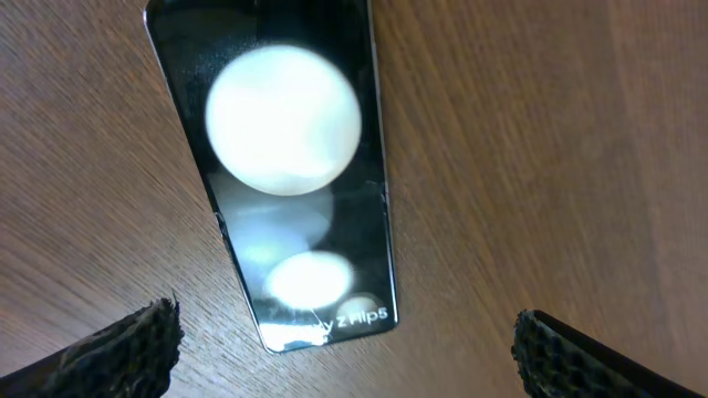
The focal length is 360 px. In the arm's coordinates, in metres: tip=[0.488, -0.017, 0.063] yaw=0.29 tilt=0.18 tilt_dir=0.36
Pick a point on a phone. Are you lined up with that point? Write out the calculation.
Phone: pixel (308, 236)
Where the gripper would land: (326, 213)
Gap right in the picture ≈ -0.009 m
Gap up in the picture ≈ -0.011 m
Picture right, in the arm's axes = (cos(yaw), sin(yaw)) = (cos(0.29), sin(0.29)) = (0.958, 0.286)
Picture up, in the arm's axes = (-sin(yaw), cos(yaw)) = (-0.286, 0.958)
Move = gap right × picture right + gap up × picture up = -0.009 × (0.958, 0.286) + (-0.011) × (-0.286, 0.958) = (-0.005, -0.013) m
Goal = tip + move = (0.488, -0.017) + (-0.005, -0.013) = (0.483, -0.030) m
Distance to move = √((-0.005)² + (-0.013)²) = 0.014 m
Lined up (within 0.02 m)? 0.014 < 0.02, so yes
